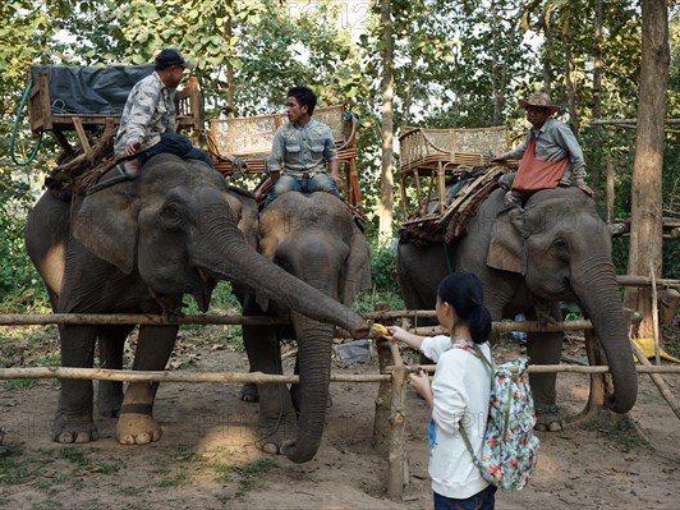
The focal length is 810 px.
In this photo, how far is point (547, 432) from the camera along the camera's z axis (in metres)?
7.46

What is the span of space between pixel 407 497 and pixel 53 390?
513cm

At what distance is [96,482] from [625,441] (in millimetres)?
4501

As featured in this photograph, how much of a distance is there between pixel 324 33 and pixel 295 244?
56.0 ft

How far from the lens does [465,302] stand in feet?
11.4

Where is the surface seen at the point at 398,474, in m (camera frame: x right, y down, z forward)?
(0.39, 1.47, 5.38)

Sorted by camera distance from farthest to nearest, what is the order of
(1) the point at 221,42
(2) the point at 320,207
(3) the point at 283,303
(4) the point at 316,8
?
(4) the point at 316,8 > (1) the point at 221,42 > (2) the point at 320,207 > (3) the point at 283,303

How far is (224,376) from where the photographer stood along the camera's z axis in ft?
17.5

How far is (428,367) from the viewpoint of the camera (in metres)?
5.86

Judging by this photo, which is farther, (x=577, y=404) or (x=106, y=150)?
(x=577, y=404)

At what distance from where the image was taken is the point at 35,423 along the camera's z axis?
706cm

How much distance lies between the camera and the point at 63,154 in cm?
777

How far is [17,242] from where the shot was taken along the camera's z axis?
48.4 ft

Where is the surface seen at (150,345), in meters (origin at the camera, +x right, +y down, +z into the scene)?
(-1.50, 0.72, 6.34)

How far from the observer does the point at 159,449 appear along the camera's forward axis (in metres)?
6.20

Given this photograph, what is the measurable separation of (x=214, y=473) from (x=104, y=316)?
1.43 m

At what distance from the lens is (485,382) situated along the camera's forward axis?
3.50 metres

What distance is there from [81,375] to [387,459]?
7.12 ft

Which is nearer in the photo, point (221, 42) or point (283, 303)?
point (283, 303)

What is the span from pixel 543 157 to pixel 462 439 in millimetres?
4556

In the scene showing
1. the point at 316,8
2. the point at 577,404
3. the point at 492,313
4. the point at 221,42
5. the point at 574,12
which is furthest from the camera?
the point at 316,8

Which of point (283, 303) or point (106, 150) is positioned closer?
point (283, 303)

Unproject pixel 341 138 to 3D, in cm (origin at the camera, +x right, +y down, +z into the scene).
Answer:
(2, -130, 900)
